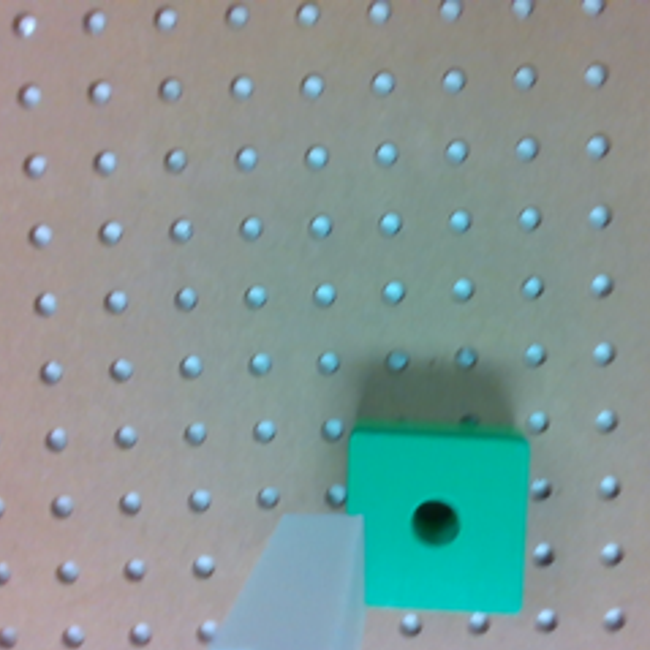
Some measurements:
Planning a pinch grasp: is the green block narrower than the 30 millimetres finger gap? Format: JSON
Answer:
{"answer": false}
